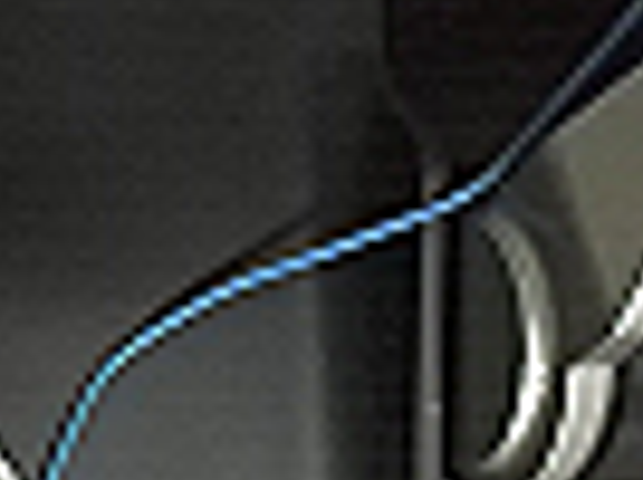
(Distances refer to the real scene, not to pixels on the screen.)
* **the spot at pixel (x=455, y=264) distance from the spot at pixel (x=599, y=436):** 8.1 cm
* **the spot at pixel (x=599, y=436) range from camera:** 30.7 cm
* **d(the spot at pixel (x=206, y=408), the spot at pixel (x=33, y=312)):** 7.4 cm
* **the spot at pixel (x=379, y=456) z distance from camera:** 34.3 cm
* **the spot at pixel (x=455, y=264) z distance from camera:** 33.4 cm
